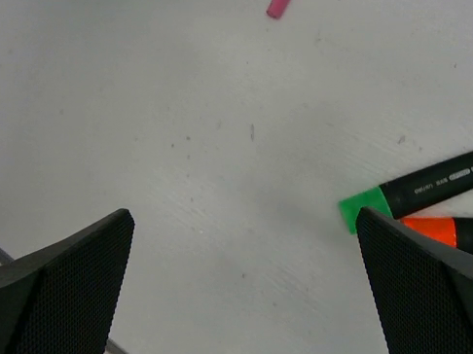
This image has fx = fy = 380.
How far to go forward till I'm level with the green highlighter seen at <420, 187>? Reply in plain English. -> Approximately 7.4 cm.
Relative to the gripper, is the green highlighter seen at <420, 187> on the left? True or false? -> false
